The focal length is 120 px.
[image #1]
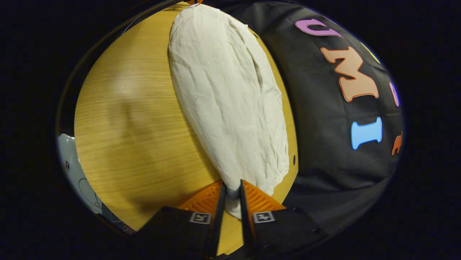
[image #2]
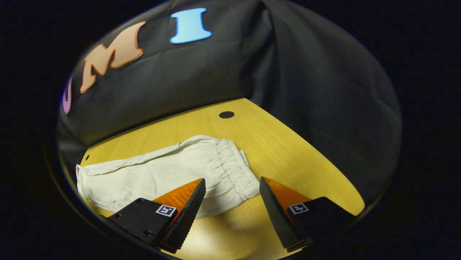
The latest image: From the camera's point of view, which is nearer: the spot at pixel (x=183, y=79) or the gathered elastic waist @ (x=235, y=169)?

The gathered elastic waist @ (x=235, y=169).

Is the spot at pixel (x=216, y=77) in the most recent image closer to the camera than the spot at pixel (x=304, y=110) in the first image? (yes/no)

Yes.

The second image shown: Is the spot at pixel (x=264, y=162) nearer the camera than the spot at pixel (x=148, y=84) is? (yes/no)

Yes.

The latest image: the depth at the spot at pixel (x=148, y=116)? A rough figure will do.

39 cm.

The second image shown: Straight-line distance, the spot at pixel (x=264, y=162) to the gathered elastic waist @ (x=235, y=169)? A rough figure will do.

6 cm.

